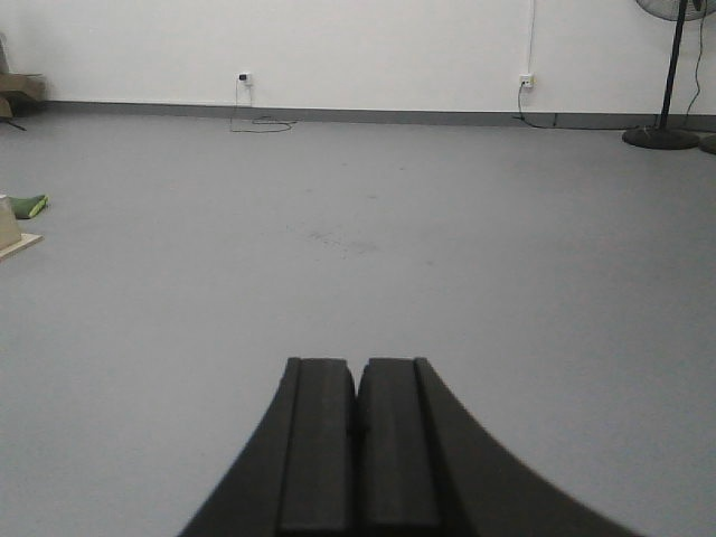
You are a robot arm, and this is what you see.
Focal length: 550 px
(1) Out of the spot at pixel (161, 227) and the spot at pixel (103, 292), which one is the farther away?
Solution: the spot at pixel (161, 227)
(2) Which is nearest the camera out of the spot at pixel (555, 388) and the spot at pixel (187, 142)?
Solution: the spot at pixel (555, 388)
(3) Of the two, the spot at pixel (251, 73) and the spot at pixel (81, 378), which one is farther back?
Solution: the spot at pixel (251, 73)
(4) Camera distance of the spot at pixel (666, 351)?
Solution: about 1.51 m
